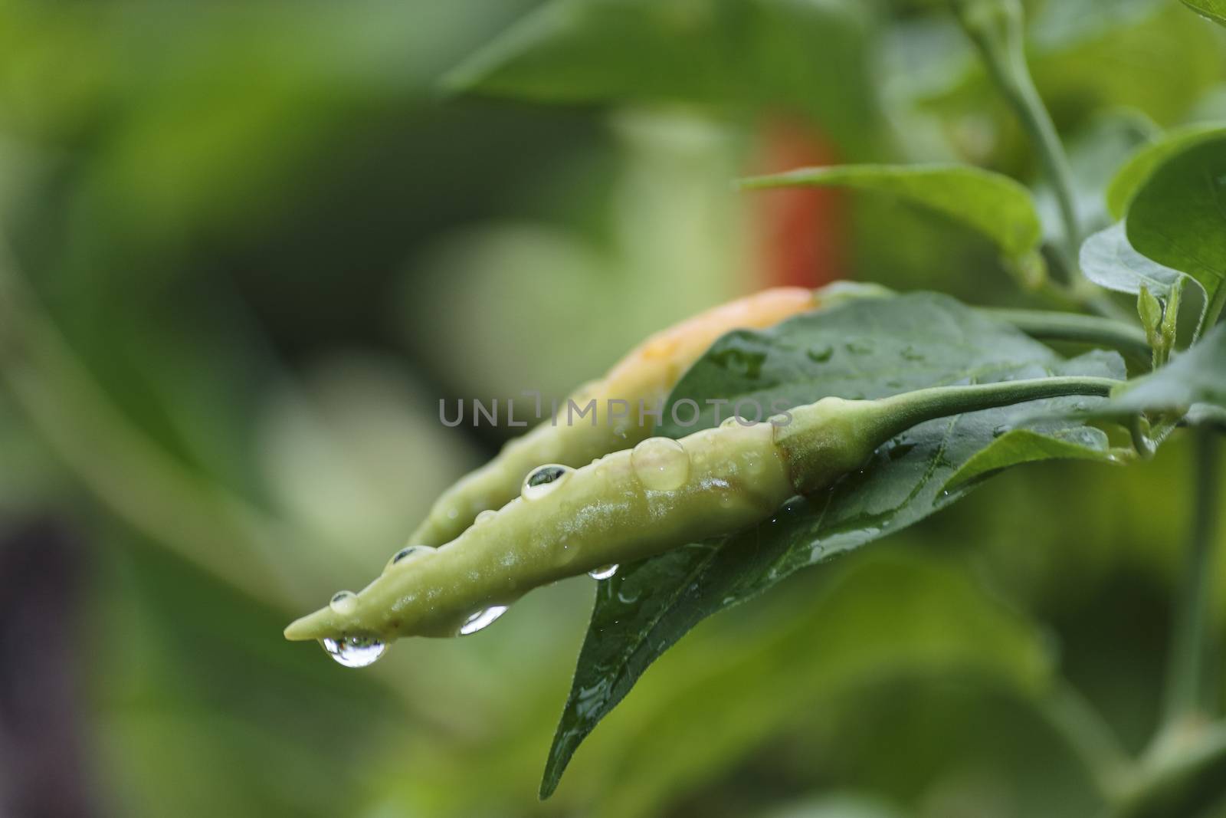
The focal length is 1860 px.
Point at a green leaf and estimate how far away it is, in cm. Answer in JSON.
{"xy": [831, 514], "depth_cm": 12.7}
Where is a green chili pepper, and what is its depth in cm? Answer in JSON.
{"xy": [635, 513], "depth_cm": 12.3}
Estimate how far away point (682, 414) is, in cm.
13.7
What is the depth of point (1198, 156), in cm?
11.9
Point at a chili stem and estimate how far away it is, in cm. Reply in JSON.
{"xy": [978, 400], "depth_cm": 12.5}
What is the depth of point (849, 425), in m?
0.126
